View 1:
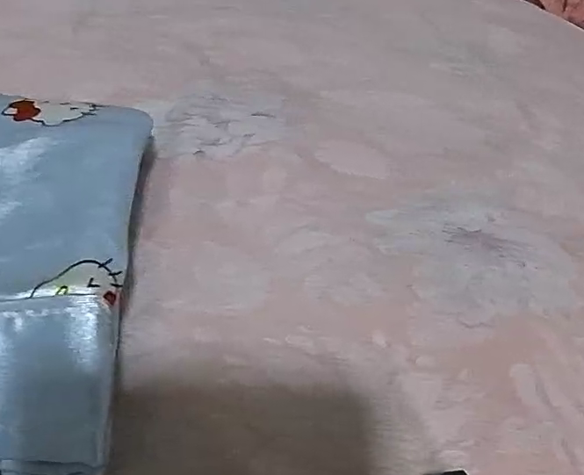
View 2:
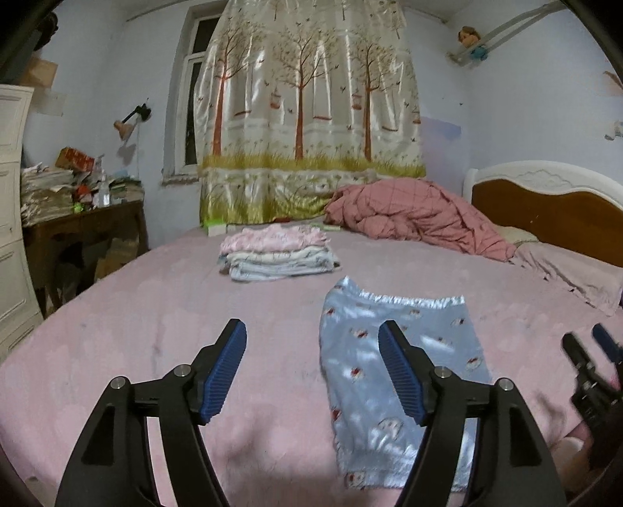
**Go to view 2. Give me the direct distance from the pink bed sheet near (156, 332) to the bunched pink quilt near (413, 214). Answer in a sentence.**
They're about 44.9 inches apart.

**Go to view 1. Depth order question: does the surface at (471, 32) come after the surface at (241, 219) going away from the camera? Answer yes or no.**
yes

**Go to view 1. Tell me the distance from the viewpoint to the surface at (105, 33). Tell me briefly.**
About 10.4 inches.

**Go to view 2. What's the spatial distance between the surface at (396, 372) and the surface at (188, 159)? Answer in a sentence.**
They're about 71.3 inches apart.

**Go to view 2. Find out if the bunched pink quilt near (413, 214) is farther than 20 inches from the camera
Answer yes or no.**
yes

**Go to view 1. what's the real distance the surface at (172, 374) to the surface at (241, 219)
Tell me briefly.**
Looks like 2.4 inches.

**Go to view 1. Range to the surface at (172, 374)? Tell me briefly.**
Roughly 4.5 inches.

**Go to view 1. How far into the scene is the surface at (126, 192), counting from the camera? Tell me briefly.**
5.6 inches or so.

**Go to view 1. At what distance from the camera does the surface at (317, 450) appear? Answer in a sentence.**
It's about 4.3 inches away.

